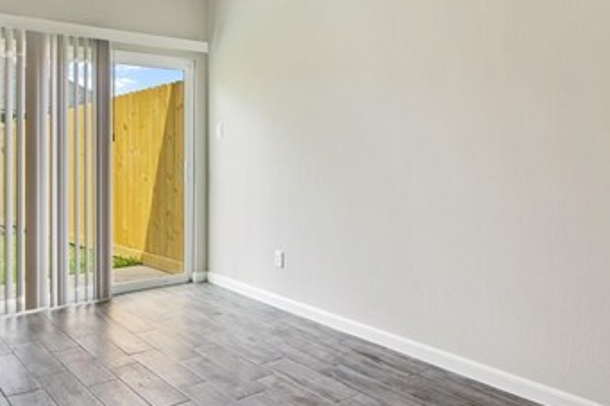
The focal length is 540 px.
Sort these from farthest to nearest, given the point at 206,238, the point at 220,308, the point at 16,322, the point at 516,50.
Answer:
the point at 206,238
the point at 220,308
the point at 16,322
the point at 516,50

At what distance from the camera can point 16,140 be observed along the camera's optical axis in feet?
11.7

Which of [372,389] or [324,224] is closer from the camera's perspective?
[372,389]

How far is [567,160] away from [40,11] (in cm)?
349

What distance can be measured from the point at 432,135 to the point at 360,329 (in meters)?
1.34

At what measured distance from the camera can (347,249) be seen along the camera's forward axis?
377cm

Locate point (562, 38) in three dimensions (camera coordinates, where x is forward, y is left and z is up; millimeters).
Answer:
(2765, -1174, 781)

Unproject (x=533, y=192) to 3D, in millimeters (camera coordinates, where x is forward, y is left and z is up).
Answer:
(2922, -1087, 64)

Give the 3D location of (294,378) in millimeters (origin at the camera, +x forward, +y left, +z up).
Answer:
(3026, 81, -937)

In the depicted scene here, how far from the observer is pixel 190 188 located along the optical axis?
4797 mm

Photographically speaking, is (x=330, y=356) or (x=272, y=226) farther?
(x=272, y=226)

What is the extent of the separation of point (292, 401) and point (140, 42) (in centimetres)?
302

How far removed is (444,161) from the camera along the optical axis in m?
3.23

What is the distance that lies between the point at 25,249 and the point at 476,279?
117 inches

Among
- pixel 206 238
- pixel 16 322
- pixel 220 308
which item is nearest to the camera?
pixel 16 322

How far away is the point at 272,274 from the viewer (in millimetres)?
4311

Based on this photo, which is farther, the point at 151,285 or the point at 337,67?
the point at 151,285

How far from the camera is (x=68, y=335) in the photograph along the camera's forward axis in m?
3.38

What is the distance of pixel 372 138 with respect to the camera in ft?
11.7

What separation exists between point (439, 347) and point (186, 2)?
134 inches

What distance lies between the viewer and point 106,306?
13.2 ft

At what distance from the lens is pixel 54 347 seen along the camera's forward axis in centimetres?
315

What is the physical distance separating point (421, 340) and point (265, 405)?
3.73ft
